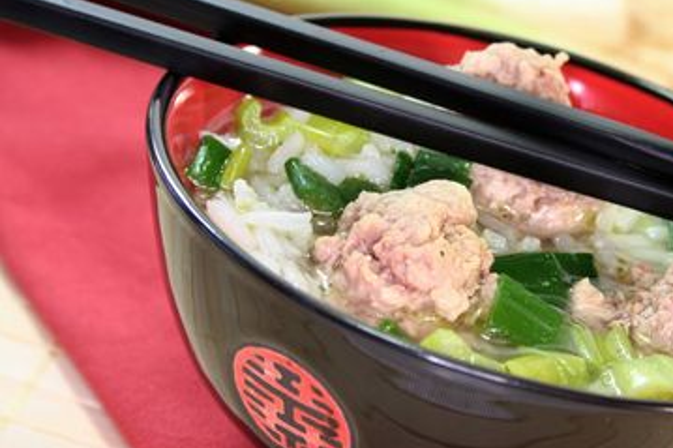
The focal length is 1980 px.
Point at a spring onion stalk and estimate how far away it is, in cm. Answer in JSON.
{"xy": [550, 368], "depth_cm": 30.8}
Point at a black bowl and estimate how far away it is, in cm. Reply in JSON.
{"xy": [447, 405], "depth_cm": 28.5}
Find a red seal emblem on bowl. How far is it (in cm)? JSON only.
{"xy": [291, 407], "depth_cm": 30.3}
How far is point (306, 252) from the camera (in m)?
0.324
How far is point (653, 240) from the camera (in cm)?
36.0
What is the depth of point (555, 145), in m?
0.311
